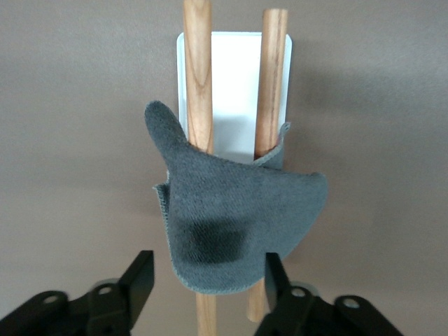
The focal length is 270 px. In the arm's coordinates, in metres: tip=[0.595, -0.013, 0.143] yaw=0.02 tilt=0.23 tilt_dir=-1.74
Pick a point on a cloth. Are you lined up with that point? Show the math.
Cloth: at (237, 210)
Spot straight below the gripper: (210, 263)
Gap right in the picture ≈ 0.017 m
Gap up in the picture ≈ 0.037 m
Picture right, in the arm's axes = (cos(yaw), sin(yaw)) = (cos(0.02), sin(0.02)) = (1.000, 0.020)
Picture up, in the arm's axes = (-sin(yaw), cos(yaw)) = (-0.020, 1.000)
Move = gap right * picture right + gap up * picture up = 0.017 * (1.000, 0.020) + 0.037 * (-0.020, 1.000) = (0.016, 0.037) m
Target = tip + move = (0.595, -0.013) + (0.016, 0.037) = (0.611, 0.024) m
Distance to move = sqrt(0.016^2 + 0.037^2) = 0.040 m
Lined up (within 0.02 m)? 0.040 >= 0.02, so no
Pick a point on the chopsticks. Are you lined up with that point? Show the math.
Chopsticks: at (198, 70)
Spot straight below the gripper: (210, 263)
Gap right in the picture ≈ -0.003 m
Gap up in the picture ≈ 0.116 m
Picture right, in the arm's axes = (cos(yaw), sin(yaw)) = (cos(0.02), sin(0.02)) = (1.000, 0.020)
Picture up, in the arm's axes = (-sin(yaw), cos(yaw)) = (-0.020, 1.000)
Move = gap right * picture right + gap up * picture up = -0.003 * (1.000, 0.020) + 0.116 * (-0.020, 1.000) = (-0.005, 0.116) m
Target = tip + move = (0.595, -0.013) + (-0.005, 0.116) = (0.590, 0.103) m
Distance to move = sqrt((-0.005)^2 + 0.116^2) = 0.116 m
Lined up (within 0.02 m)? 0.116 >= 0.02, so no
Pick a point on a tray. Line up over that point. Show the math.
Tray: at (234, 70)
Spot straight below the gripper: (210, 263)
Gap right in the picture ≈ 0.015 m
Gap up in the picture ≈ 0.121 m
Picture right, in the arm's axes = (cos(yaw), sin(yaw)) = (cos(0.02), sin(0.02)) = (1.000, 0.020)
Picture up, in the arm's axes = (-sin(yaw), cos(yaw)) = (-0.020, 1.000)
Move = gap right * picture right + gap up * picture up = 0.015 * (1.000, 0.020) + 0.121 * (-0.020, 1.000) = (0.013, 0.121) m
Target = tip + move = (0.595, -0.013) + (0.013, 0.121) = (0.608, 0.108) m
Distance to move = sqrt(0.013^2 + 0.121^2) = 0.122 m
Lined up before moving (within 0.02 m)? 0.122 >= 0.02, so no
